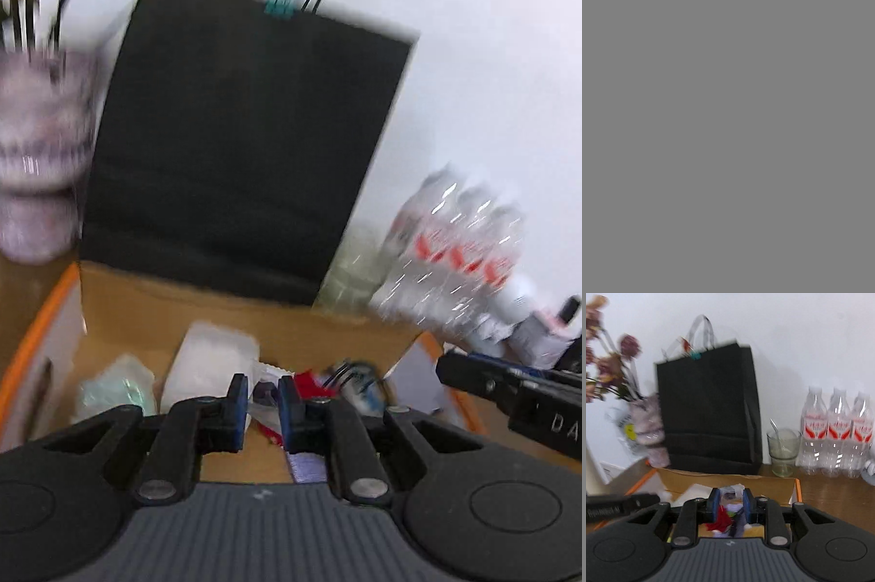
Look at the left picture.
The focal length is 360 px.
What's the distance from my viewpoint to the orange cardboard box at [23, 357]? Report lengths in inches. 6.4 in or so.
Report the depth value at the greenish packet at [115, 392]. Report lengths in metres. I'd say 0.194 m.
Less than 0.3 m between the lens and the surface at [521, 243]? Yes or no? no
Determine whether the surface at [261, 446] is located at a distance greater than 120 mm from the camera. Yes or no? yes
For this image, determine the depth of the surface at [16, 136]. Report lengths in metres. 0.240 m.
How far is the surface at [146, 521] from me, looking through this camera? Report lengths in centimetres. I'd say 4.7 cm.
